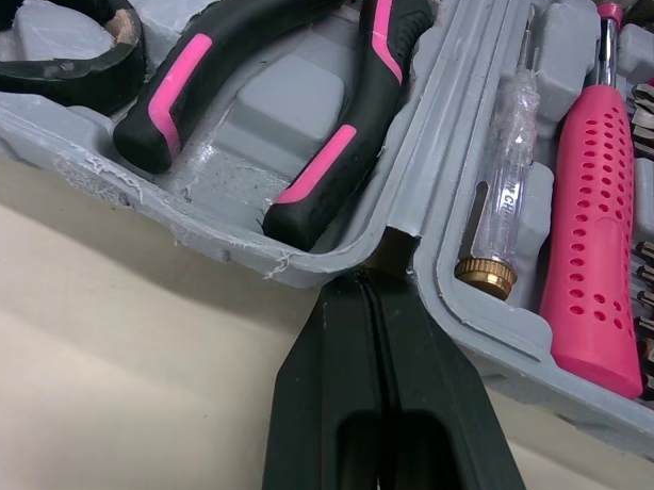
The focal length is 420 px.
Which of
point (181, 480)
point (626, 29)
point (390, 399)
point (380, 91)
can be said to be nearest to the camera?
point (390, 399)

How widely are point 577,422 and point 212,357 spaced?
83 millimetres

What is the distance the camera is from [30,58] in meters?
0.086

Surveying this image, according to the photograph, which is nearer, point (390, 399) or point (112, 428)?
point (390, 399)

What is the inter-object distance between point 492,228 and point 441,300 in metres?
0.029

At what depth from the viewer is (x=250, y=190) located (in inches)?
3.99

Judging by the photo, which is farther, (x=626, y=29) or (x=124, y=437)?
(x=626, y=29)

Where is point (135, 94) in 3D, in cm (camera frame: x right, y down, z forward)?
(-4.6, -3.6, 10.0)

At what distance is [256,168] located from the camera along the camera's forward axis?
0.104 m

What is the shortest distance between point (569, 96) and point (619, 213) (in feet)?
0.139

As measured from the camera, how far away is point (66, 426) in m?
0.081

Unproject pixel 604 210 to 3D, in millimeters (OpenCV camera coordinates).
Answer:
(74, -9, 110)

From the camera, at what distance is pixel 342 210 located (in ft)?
0.311

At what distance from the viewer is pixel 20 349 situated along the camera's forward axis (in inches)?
3.33

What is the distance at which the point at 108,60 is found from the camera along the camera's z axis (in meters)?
0.089

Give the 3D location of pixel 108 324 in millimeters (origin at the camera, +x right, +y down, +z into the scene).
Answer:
(-47, 17, 90)

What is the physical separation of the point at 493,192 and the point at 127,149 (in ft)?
0.277

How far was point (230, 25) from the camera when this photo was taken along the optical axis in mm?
99

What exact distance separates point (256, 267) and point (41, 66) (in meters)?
0.058

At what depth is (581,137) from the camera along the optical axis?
0.122m

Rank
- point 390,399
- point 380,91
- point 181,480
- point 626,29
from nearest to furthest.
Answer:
point 390,399 → point 181,480 → point 380,91 → point 626,29

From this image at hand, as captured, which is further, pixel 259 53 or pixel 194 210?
pixel 259 53

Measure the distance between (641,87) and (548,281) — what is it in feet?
0.314
